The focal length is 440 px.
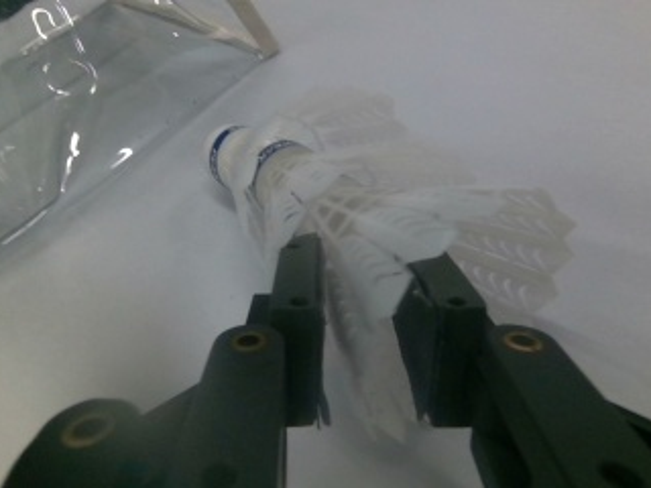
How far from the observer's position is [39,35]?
0.339m

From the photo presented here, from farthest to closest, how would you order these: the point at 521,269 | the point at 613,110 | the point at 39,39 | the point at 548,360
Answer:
the point at 39,39 > the point at 613,110 > the point at 521,269 > the point at 548,360

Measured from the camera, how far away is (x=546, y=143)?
162mm

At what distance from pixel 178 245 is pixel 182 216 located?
1.5 cm

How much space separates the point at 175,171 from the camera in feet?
0.661

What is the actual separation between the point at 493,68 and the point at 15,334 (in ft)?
0.734

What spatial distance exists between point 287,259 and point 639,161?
0.133 meters

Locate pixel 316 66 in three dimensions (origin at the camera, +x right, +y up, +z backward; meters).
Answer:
(-0.005, 0.092, -0.227)

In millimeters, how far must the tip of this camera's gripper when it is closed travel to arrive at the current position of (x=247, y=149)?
65

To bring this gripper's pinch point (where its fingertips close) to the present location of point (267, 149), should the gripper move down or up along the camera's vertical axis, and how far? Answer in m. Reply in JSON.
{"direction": "up", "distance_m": 0.037}

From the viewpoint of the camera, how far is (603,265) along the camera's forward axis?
130 millimetres

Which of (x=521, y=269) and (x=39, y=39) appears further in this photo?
(x=39, y=39)

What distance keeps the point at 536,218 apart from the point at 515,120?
0.215 ft

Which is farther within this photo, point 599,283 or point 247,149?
point 247,149

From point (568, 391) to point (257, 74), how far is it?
0.722 ft

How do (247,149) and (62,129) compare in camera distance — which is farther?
(62,129)

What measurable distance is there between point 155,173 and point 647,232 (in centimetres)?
19.1

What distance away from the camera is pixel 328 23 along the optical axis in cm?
25.0

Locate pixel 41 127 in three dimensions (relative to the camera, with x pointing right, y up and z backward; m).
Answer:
(-0.165, 0.068, -0.252)

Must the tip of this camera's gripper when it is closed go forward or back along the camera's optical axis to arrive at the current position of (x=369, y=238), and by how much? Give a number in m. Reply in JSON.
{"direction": "back", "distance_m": 0.022}

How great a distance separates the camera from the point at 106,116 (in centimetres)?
24.3

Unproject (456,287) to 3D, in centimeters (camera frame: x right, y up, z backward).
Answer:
(2.2, -0.7, -7.6)

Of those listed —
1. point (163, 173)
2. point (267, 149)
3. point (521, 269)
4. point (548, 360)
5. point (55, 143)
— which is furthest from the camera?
point (55, 143)

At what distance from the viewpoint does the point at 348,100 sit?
0.666ft

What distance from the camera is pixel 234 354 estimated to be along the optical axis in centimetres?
6.4

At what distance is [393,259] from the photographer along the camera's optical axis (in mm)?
86

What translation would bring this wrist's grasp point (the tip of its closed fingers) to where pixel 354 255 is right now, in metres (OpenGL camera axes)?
(-0.001, 0.004, 0.022)
